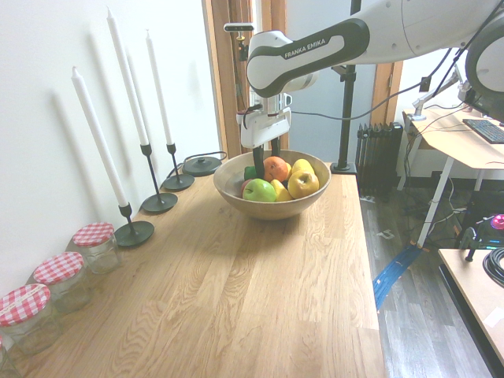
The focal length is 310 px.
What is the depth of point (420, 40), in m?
0.477
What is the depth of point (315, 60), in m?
0.545
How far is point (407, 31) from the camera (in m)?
0.477
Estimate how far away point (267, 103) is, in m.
0.744
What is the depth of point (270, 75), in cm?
59.8
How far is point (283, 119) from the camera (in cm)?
84.0
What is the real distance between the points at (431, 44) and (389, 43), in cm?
6.0
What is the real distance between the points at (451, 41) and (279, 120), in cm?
42.4
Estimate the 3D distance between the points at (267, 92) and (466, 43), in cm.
33.2
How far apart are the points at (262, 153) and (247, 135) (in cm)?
8.3
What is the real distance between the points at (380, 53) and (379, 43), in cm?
1.6
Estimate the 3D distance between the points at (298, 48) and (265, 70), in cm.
7.4
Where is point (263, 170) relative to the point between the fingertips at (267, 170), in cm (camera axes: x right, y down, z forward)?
-1.3, 0.3, -4.3
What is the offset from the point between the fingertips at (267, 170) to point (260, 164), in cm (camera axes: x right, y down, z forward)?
-2.1, -1.1, -5.4
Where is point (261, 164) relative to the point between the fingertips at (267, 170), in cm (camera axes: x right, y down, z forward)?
-1.7, -1.3, -5.6
